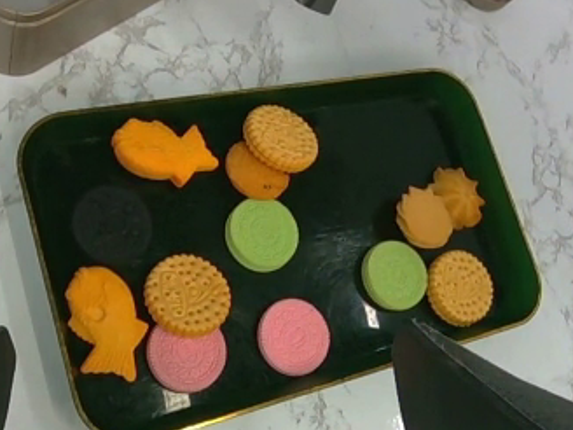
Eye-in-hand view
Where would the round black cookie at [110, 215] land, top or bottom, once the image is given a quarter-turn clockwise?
Top
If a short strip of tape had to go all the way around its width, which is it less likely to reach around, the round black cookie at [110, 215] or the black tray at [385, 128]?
The black tray
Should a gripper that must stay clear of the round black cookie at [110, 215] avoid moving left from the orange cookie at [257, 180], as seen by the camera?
Yes
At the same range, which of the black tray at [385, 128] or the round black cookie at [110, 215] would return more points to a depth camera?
The black tray
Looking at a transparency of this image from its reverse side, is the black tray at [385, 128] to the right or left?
Left
